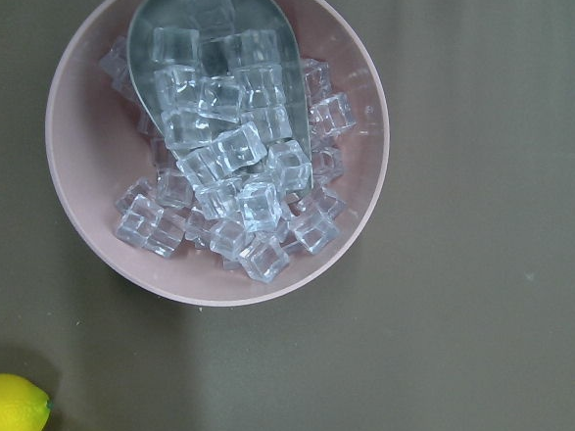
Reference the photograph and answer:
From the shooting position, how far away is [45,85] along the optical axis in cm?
34.8

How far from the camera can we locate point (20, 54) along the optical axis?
345 millimetres

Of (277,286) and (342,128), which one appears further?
(342,128)

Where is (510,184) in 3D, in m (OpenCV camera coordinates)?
(0.188, -0.026, 0.379)

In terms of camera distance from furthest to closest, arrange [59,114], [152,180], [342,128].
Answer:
[152,180], [342,128], [59,114]

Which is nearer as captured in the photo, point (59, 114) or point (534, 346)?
point (59, 114)

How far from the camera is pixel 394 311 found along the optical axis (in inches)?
15.16

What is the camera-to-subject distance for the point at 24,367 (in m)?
0.370

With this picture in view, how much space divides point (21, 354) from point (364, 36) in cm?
37.7

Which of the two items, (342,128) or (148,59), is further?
(342,128)

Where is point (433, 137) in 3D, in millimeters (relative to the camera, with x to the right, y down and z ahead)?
(120, -64, 371)

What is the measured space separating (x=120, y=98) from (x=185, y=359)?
0.213 metres

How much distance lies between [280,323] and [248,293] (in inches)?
4.03

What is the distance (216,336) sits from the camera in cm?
37.8

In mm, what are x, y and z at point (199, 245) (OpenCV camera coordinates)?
(-63, 21, 324)

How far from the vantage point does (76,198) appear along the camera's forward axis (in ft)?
0.901

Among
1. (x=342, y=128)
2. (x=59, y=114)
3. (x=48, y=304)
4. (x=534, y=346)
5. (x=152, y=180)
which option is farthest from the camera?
(x=534, y=346)

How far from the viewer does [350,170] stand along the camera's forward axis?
0.320 metres

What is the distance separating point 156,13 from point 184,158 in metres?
0.083

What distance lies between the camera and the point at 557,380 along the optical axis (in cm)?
40.2

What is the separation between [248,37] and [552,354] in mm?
368

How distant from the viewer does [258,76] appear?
272 millimetres

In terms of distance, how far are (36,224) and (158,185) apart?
0.395ft
